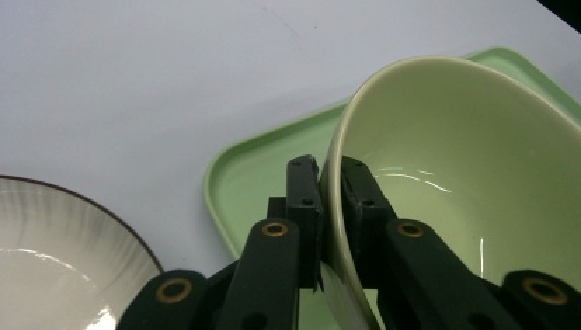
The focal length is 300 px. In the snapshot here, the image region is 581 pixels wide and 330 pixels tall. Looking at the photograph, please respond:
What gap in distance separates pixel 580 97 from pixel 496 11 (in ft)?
0.504

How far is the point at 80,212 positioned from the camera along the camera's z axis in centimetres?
14.1

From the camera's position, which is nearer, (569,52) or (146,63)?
(146,63)

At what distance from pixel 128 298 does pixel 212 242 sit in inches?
1.81

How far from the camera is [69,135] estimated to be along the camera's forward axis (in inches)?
6.97

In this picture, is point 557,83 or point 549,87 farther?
point 557,83

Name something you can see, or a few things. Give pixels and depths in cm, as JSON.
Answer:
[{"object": "plate", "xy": [59, 242], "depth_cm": 14.1}, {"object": "tray", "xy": [249, 179], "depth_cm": 18.9}]

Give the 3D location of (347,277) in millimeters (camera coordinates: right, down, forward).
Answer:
(12, 24, 66)

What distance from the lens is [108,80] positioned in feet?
0.664

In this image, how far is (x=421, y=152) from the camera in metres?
0.129

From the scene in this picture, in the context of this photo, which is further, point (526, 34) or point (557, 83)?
point (526, 34)

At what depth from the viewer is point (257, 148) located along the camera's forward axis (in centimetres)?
19.9

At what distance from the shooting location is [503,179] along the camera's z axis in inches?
4.86

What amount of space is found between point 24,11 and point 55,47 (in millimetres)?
41

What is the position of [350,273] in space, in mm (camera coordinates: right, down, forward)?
(13, 23, 66)

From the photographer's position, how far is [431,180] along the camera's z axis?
0.443 ft

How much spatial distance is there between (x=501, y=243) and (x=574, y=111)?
0.289 metres

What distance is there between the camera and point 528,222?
0.119m
